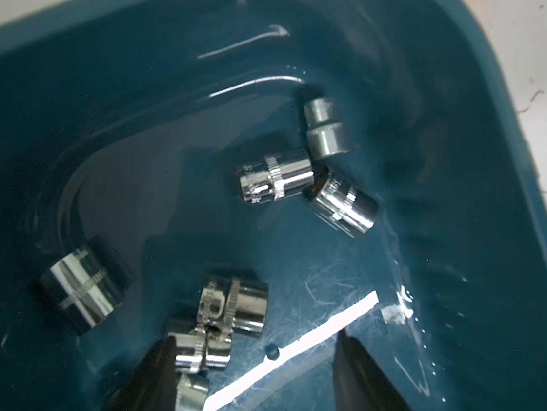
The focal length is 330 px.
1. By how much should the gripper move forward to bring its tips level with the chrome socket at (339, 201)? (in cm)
About 5.1cm
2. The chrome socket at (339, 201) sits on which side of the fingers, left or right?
Right
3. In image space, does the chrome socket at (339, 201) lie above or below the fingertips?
Above
